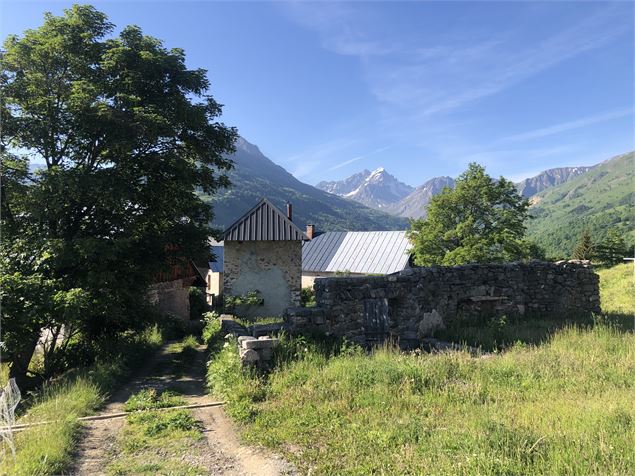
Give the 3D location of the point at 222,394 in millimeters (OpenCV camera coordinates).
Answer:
(-1758, 2896, 7305)

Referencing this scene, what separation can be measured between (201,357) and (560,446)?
10.1 meters

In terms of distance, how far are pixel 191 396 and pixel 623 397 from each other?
723 centimetres

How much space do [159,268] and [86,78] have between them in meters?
5.82

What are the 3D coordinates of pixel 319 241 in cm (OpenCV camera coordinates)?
(20, 34, 3850)

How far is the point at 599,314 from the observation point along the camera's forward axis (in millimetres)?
13547

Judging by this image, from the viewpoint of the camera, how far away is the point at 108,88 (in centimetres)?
1115

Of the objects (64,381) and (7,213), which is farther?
(7,213)

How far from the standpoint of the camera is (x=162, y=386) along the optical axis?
28.2 ft

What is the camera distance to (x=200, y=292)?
2722cm

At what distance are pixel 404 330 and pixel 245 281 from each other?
36.4ft

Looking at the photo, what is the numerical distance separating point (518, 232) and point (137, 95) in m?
24.9

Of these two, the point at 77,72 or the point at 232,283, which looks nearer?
the point at 77,72

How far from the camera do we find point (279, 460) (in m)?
4.72

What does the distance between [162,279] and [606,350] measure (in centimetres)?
1611

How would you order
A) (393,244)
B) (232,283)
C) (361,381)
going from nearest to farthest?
(361,381), (232,283), (393,244)

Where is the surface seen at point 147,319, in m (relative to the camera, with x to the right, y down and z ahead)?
(-5.31, 2.54, 12.32)

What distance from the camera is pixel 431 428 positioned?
502 centimetres

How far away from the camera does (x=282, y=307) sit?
20688 mm

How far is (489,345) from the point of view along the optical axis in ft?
33.1

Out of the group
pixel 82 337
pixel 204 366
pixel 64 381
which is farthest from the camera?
pixel 82 337

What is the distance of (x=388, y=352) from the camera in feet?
28.8
